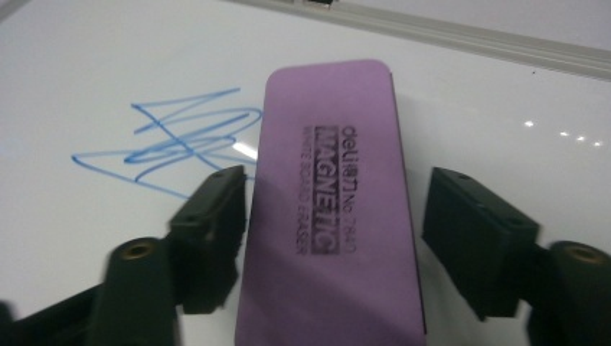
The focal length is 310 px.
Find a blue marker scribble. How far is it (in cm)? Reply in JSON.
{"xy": [198, 129], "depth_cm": 16.0}
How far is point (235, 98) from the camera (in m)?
0.166
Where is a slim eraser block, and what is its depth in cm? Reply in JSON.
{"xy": [329, 293], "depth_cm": 7.5}
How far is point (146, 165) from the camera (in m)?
0.154
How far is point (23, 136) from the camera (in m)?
0.178
